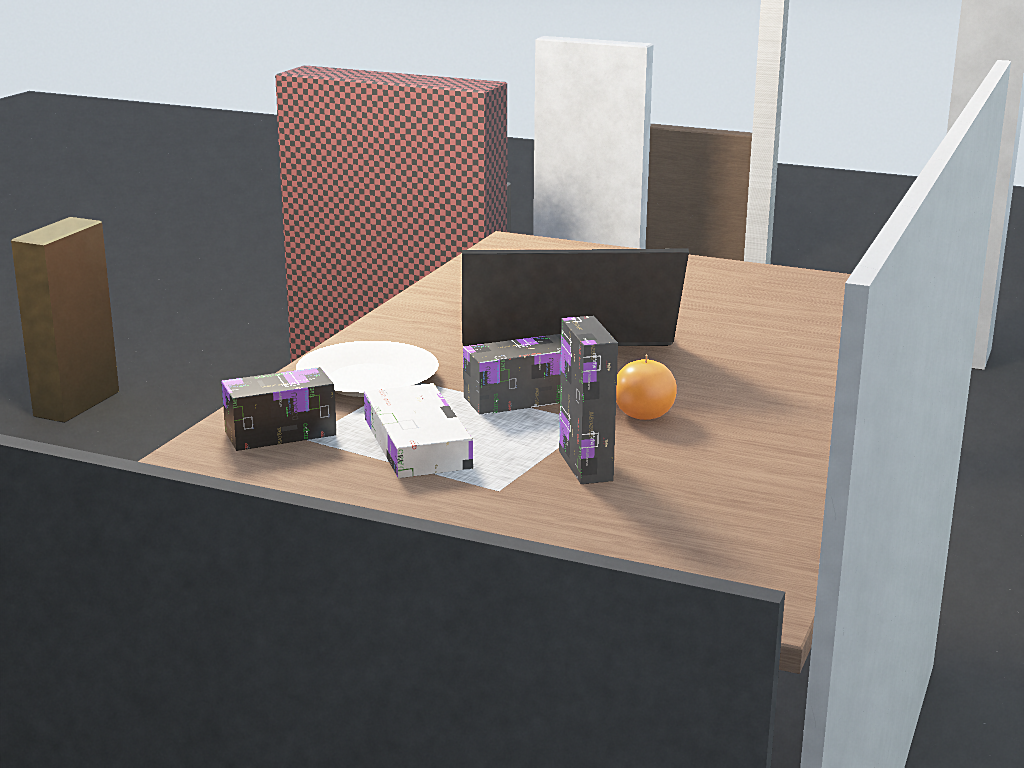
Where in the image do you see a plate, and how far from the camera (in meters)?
[371, 365], 2.040 meters

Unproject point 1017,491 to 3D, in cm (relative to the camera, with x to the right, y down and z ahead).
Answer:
(112.7, 24.0, 330.8)

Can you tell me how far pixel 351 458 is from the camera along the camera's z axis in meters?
1.77

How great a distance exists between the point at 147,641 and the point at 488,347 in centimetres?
63.4

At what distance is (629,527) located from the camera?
5.269ft

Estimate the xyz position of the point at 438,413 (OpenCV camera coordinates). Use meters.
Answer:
(-0.089, 0.036, 1.794)

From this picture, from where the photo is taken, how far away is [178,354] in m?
4.08

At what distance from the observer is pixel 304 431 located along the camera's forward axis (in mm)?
1810

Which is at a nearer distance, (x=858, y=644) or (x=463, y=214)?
(x=858, y=644)

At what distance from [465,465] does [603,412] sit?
18.0 centimetres

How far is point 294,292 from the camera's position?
12.783 feet

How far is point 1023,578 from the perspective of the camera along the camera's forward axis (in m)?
2.94

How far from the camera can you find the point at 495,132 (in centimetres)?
358.7

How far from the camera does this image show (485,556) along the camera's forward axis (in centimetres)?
126.7

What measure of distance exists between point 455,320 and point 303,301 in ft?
5.70

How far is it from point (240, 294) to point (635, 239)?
125.3cm

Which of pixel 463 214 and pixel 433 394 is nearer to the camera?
pixel 433 394

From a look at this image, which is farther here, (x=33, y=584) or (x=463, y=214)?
(x=463, y=214)
